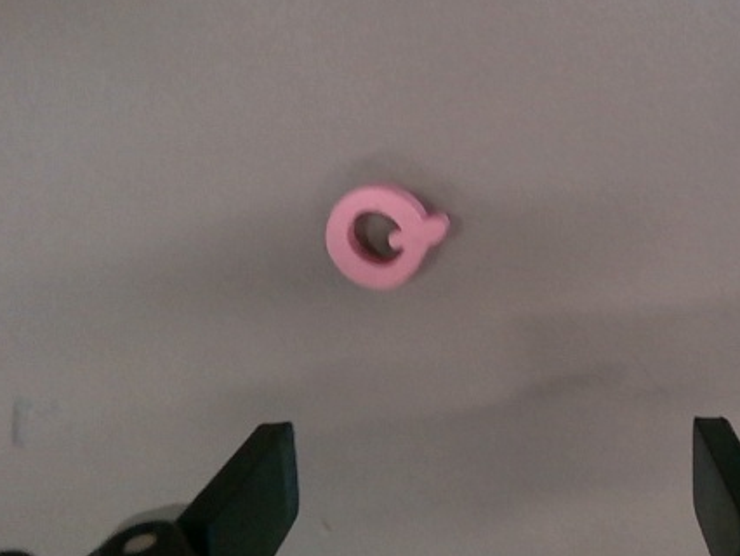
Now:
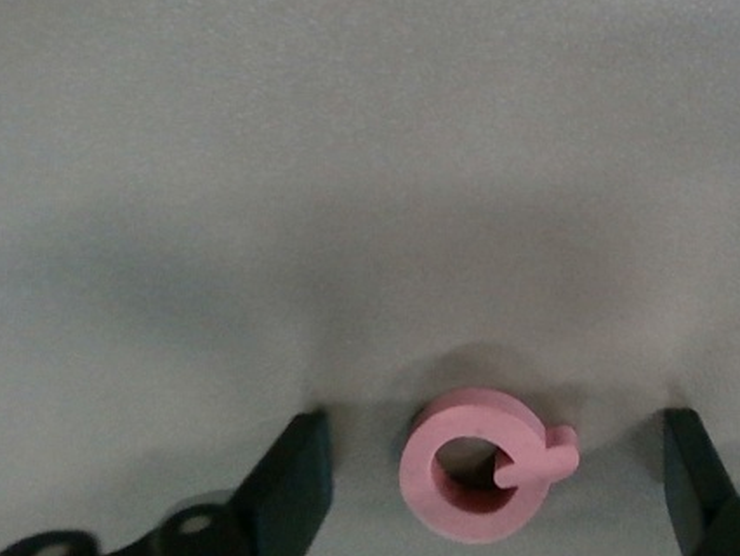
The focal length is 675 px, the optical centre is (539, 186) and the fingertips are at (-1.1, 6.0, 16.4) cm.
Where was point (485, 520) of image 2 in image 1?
[382, 269]
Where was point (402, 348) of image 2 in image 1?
[336, 154]
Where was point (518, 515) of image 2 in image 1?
[405, 267]
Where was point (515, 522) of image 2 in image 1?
[402, 272]
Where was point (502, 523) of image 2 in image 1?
[394, 273]
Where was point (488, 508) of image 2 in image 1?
[385, 262]
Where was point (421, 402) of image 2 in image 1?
[345, 190]
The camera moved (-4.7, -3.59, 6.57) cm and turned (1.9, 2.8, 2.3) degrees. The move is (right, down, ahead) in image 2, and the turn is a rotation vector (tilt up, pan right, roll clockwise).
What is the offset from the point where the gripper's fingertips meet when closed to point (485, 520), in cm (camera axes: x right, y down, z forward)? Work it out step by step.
Match in image 1: (382, 269)
Lens distortion: small
Corrected for the turn = (382, 269) rotated by (-1.9, -2.8, -2.3) degrees = (350, 300)
Disparity in y = 300 - 520 = -220 px
Pixels from centre = 300 - 186 = 114 px
Depth = (focal length * move down - pixels from centre * move ahead) / disparity = (675 * (-3.59) - 114 * 6.57) / (-220) = (-2423.25 - 748.98) / (-220) = -3172.23 / (-220) = 14.4 cm
Right of the camera = (x - centre x) * depth / focal length = (485 - 539) * 14.4 / 675 = -1.2 cm
Down from the camera = (y - centre y) * depth / focal length = (520 - 186) * 14.4 / 675 = 7.1 cm
From the fingertips = (right, down, depth) - fingertips = (-1.2, 7.1, 14.4) - (-1.1, 6.0, 16.4) = (-0.1, 1.1, -2.0) cm
Would the fingertips close on that exact spot? yes
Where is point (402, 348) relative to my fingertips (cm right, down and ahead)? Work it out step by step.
Match in image 1: (336, 154)
Lens distortion: small
Corrected for the turn = (336, 154) rotated by (-1.9, -2.8, -2.3) degrees = (299, 185)
Disparity in y = 185 - 348 = -163 px
Pixels from centre = 185 - 186 = -1 px
Depth = (focal length * move down - pixels from centre * move ahead) / disparity = (675 * (-3.59) - (-1) * 6.57) / (-163) = (-2423.25 - (-6.57)) / (-163) = -2416.68 / (-163) = 14.8 cm
Right of the camera = (x - centre x) * depth / focal length = (402 - 539) * 14.8 / 675 = -3.0 cm
Down from the camera = (y - centre y) * depth / focal length = (348 - 186) * 14.8 / 675 = 3.6 cm
From the fingertips = (right, down, depth) - fingertips = (-3.0, 3.6, 14.8) - (-1.1, 6.0, 16.4) = (-1.9, -2.4, -1.6) cm
Would the fingertips close on that exact spot? no
